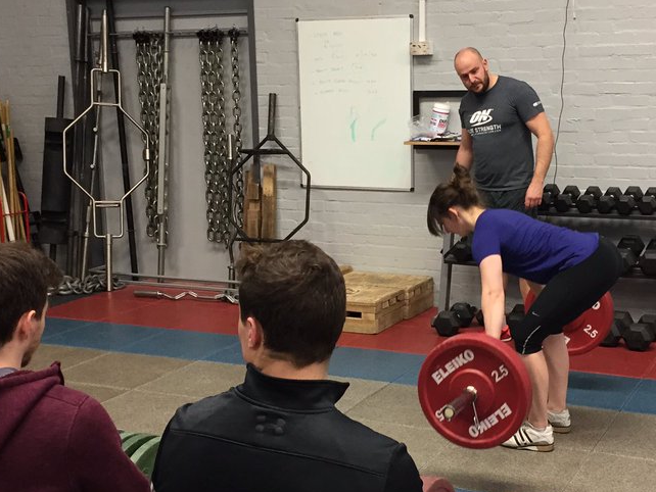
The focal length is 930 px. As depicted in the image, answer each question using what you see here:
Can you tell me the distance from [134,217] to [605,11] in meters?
3.72

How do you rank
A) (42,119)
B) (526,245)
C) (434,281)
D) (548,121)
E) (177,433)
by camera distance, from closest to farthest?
(177,433)
(526,245)
(548,121)
(434,281)
(42,119)

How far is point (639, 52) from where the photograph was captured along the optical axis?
519cm

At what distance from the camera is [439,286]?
227 inches

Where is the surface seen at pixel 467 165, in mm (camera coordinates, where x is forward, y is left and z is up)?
(5226, -786, 451)

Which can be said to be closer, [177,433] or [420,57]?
[177,433]

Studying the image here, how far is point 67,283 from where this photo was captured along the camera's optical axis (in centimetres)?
698

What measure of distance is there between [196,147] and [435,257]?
2.01 m

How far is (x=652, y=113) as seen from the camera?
5187 millimetres

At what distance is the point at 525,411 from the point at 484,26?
329 centimetres

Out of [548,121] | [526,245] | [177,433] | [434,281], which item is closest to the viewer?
[177,433]

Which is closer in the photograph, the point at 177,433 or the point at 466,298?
the point at 177,433

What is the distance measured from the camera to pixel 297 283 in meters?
1.41

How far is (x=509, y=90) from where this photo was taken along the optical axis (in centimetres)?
495

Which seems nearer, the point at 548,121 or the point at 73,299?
the point at 548,121

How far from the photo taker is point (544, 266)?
136 inches

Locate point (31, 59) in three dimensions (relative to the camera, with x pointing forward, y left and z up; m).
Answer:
(7.28, 2.22, 1.40)

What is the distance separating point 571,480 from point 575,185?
8.12ft

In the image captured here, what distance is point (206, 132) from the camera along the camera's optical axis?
22.0 feet

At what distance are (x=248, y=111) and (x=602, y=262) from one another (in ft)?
12.1

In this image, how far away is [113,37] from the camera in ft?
23.1

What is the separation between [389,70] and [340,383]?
184 inches

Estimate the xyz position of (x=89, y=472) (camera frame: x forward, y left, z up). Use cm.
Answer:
(163, 41, -39)
